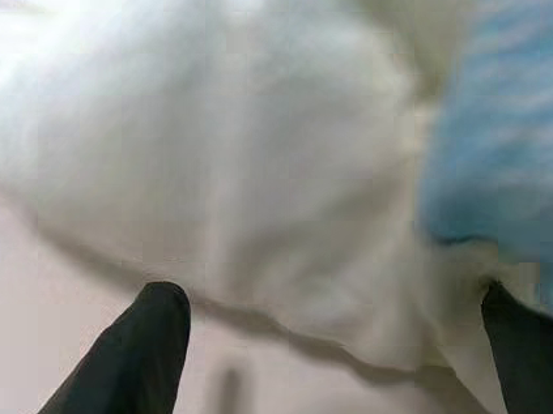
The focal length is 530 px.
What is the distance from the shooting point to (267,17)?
96 millimetres

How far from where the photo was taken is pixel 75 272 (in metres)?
0.182

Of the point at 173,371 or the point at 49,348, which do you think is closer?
the point at 173,371

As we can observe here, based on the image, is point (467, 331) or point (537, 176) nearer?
point (537, 176)

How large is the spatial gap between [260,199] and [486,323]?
4.8 centimetres

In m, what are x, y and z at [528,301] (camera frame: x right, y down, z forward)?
(0.040, 0.015, 0.083)

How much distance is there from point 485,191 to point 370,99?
3.5cm

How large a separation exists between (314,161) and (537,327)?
0.158 feet

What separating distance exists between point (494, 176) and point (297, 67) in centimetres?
4.4

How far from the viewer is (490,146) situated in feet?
0.220

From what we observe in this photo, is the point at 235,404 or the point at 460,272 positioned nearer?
the point at 460,272

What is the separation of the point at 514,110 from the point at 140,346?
0.062 m

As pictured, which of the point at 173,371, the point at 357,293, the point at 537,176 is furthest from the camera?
the point at 357,293

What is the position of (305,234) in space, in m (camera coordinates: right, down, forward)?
(0.006, 0.006, 0.110)

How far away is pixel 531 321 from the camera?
0.267ft

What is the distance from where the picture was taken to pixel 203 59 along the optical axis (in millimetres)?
100

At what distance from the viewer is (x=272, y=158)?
0.103 metres

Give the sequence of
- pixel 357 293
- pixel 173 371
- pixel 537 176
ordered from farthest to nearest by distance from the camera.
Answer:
pixel 357 293 > pixel 173 371 > pixel 537 176

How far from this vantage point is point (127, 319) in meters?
0.090

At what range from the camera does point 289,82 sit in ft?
0.321

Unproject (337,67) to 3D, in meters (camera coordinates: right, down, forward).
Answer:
(0.011, -0.025, 0.097)

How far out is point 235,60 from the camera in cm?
9.9

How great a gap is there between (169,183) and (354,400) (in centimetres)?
8.4
